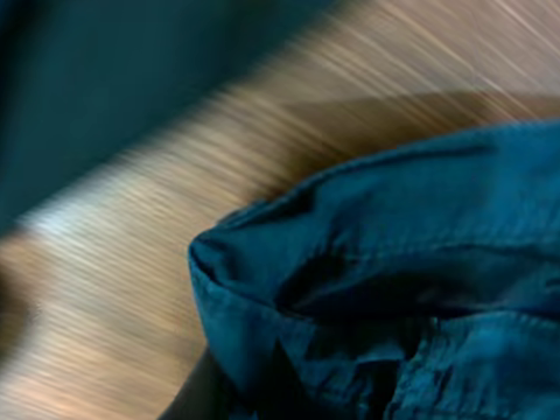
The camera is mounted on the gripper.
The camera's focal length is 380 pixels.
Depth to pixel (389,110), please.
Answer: Somewhere near 106 millimeters.
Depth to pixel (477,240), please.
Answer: Somewhere near 126 millimeters.
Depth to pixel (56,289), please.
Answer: Somewhere near 111 millimeters.
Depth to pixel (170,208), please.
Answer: Somewhere near 107 millimeters.
